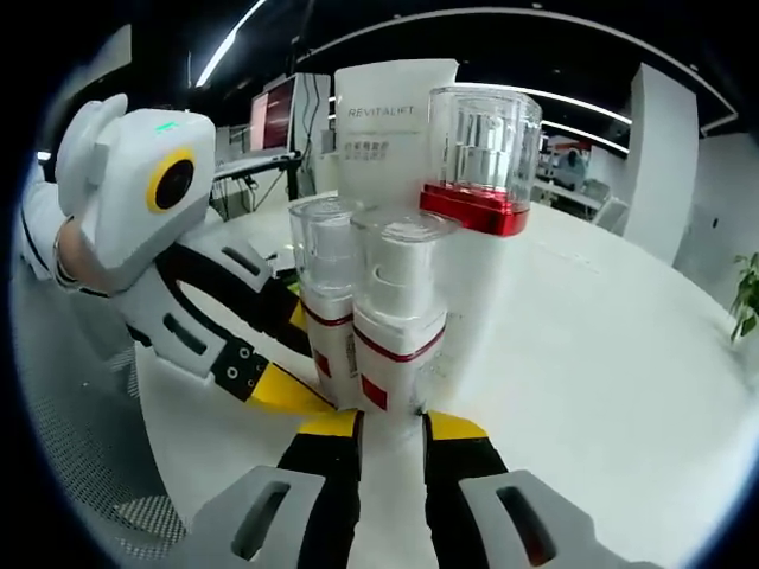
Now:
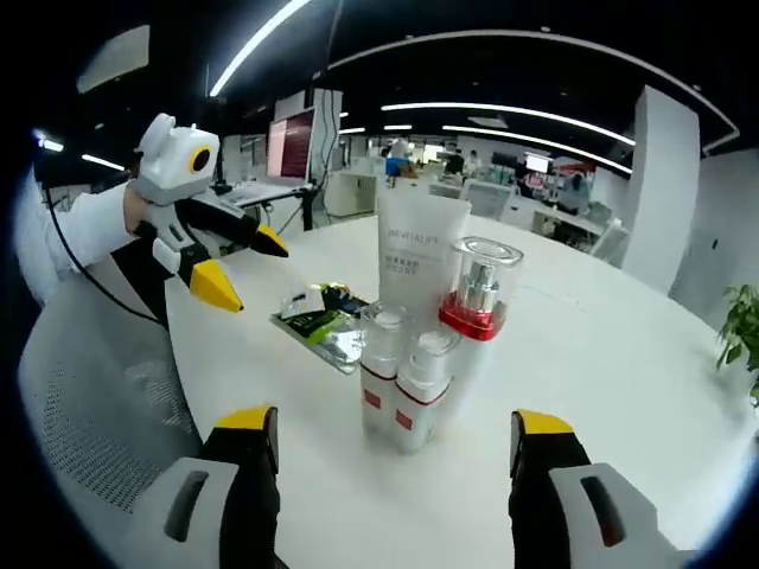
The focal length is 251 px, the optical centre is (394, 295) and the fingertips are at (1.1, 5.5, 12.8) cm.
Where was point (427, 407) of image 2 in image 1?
[409, 364]
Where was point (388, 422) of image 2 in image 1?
[350, 399]
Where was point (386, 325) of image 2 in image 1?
[326, 221]
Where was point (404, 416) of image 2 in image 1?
[375, 386]
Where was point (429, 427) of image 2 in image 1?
[419, 402]
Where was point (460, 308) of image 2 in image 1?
[450, 186]
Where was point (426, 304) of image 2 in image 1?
[400, 195]
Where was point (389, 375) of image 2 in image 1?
[340, 313]
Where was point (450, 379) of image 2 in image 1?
[446, 314]
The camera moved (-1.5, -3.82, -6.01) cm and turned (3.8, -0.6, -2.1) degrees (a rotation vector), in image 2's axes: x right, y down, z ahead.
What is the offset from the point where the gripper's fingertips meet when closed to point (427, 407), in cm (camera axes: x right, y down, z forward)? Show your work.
Match in image 1: (409, 364)
Lens distortion: too large to triangulate
Depth: about 14.2 cm
Right of the camera: about 2.0 cm
Down from the camera: about 6.8 cm
Offset = (right, down, depth) - fingertips = (2.0, 6.8, 14.2) - (1.1, 5.5, 12.8) = (0.9, 1.3, 1.4) cm
Between the fingers? maybe
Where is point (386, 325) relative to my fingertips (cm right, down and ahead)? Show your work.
Match in image 1: (326, 221)
Lens distortion: small
With the camera's turn undone = (326, 221) rotated by (-3.8, 0.6, 2.1) degrees = (332, 237)
Disparity in y = 237 - 325 = -88 px
Pixels from centre = 237 - 295 = -58 px
Depth = (focal length * move down - pixels from centre * move ahead) / disparity = (251 * (-3.82) - (-58) * (-6.01)) / (-88) = (-958.82 - 348.58) / (-88) = -1307.4 / (-88) = 14.9 cm
Right of the camera = (x - centre x) * depth / focal length = (386 - 394) * 14.9 / 251 = -0.5 cm
Down from the camera = (y - centre y) * depth / focal length = (325 - 295) * 14.9 / 251 = 1.8 cm
Offset = (right, down, depth) - fingertips = (-0.5, 1.8, 14.9) - (1.1, 5.5, 12.8) = (-1.6, -3.7, 2.1) cm
Between the fingers? no
